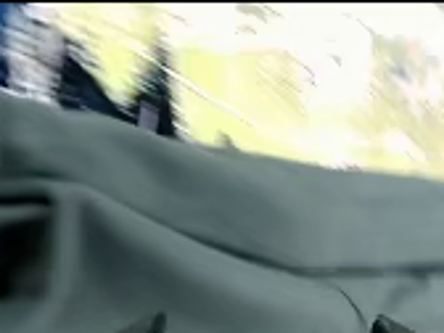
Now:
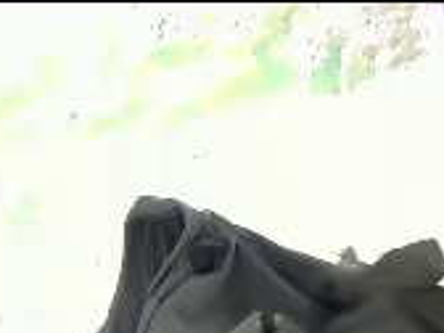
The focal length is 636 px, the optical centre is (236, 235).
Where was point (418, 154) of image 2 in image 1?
out of view
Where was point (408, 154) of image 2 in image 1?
out of view
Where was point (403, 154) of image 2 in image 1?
out of view
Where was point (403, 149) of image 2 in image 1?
out of view
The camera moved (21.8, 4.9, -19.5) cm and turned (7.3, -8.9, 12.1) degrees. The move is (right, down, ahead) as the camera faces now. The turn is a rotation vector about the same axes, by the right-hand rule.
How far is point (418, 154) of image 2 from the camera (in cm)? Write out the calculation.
Match in image 1: out of view, so can't triangulate
Depth ≈ 78.2 cm
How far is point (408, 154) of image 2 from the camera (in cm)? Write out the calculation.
Match in image 1: out of view, so can't triangulate
Depth ≈ 76.8 cm
